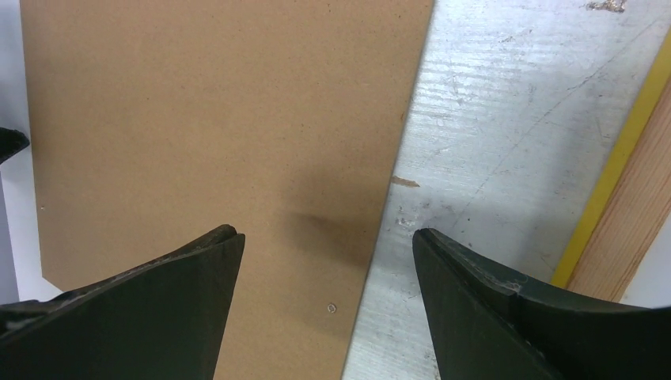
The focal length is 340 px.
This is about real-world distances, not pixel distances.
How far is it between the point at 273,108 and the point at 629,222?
0.149 meters

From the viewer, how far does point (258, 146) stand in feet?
0.594

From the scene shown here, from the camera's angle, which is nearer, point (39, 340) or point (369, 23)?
point (39, 340)

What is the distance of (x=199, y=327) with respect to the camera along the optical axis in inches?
4.12

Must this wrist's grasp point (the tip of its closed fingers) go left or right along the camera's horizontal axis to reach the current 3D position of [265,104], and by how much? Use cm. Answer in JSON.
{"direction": "left", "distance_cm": 3.1}

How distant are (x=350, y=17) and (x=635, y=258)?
0.447ft

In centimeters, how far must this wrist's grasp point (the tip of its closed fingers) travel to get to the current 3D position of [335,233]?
2.2

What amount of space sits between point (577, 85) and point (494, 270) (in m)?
0.075

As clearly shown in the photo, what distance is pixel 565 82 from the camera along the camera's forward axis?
0.388 feet

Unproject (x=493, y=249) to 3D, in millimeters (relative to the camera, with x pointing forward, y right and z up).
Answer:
(140, 66, -25)

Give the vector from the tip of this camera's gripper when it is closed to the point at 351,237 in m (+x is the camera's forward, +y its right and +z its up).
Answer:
(0.018, 0.012, -0.005)

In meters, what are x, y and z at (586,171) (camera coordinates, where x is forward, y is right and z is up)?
(0.120, 0.090, 0.006)

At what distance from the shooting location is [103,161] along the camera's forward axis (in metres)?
0.246

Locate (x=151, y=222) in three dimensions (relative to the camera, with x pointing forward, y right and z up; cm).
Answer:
(23.4, -12.4, -2.3)

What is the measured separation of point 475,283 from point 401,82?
8.8cm

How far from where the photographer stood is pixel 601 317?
0.046 m

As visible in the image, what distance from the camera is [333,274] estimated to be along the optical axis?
0.578 feet

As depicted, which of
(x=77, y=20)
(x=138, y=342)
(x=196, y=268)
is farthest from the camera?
(x=77, y=20)

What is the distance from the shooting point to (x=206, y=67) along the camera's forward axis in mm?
186

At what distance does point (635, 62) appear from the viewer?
0.109 meters

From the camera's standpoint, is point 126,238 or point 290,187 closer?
point 290,187

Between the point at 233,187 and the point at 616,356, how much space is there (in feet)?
0.581

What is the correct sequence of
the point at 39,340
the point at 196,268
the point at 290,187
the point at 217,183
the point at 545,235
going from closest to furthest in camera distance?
the point at 39,340 → the point at 196,268 → the point at 545,235 → the point at 290,187 → the point at 217,183

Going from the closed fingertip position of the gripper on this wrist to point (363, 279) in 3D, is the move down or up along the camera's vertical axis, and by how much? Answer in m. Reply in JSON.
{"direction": "down", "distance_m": 0.026}

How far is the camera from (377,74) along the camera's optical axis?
146mm

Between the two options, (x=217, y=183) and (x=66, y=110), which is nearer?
(x=217, y=183)

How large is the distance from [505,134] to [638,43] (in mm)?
46
